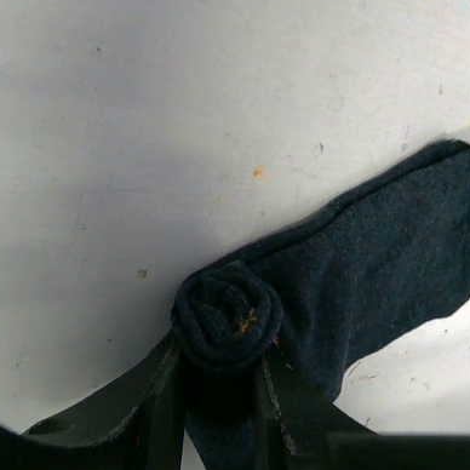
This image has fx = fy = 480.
How far in front of the end effector tip, along its axis, is the navy blue knitted sock? Measure in cm.
Answer: 3.9
aligned with the navy blue knitted sock within 3.3 cm?
Answer: no
